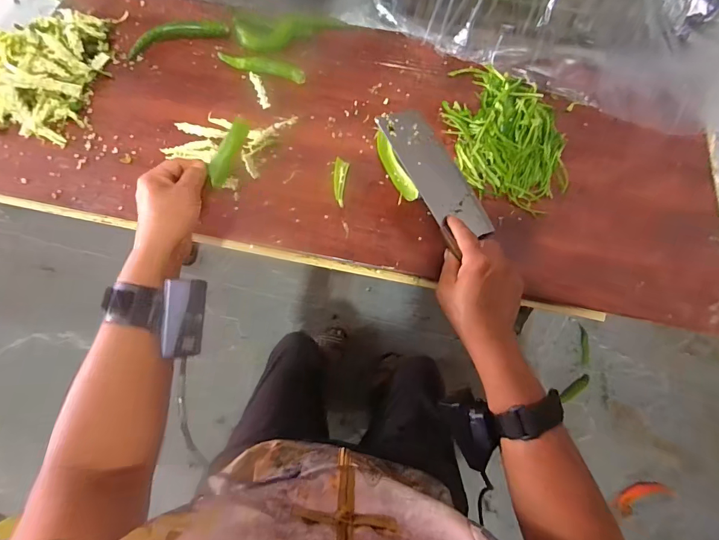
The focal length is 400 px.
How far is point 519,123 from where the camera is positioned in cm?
51.4

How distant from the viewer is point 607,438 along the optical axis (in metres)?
1.086

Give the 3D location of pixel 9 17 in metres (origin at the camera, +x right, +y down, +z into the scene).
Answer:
(-0.546, -0.395, 0.594)

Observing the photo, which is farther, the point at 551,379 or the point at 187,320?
the point at 551,379

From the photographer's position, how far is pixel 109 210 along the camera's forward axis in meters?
0.483

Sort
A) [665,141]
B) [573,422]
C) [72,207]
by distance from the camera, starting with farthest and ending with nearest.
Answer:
[573,422], [665,141], [72,207]

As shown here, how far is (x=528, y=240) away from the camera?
1.628 ft

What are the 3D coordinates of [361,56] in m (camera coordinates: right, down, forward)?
(0.002, -0.324, 0.584)

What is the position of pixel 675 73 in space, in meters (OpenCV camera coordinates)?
(0.399, -0.248, 0.493)

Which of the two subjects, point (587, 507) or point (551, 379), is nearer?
point (587, 507)

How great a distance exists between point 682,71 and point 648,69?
0.123 ft

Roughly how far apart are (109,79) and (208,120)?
0.160m

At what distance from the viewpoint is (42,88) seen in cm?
50.9

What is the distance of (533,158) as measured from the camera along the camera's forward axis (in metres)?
0.512

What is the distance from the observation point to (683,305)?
45.7 cm

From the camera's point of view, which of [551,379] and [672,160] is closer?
[672,160]

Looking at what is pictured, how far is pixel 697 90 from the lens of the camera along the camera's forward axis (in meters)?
0.486

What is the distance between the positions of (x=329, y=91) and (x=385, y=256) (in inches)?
10.33

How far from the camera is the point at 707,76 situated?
1.536 feet

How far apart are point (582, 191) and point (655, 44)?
19.4 cm

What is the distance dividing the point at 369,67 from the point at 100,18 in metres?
0.413

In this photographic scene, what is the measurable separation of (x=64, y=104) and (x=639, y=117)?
794 mm

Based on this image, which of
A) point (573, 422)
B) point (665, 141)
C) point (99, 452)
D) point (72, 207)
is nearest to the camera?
point (99, 452)
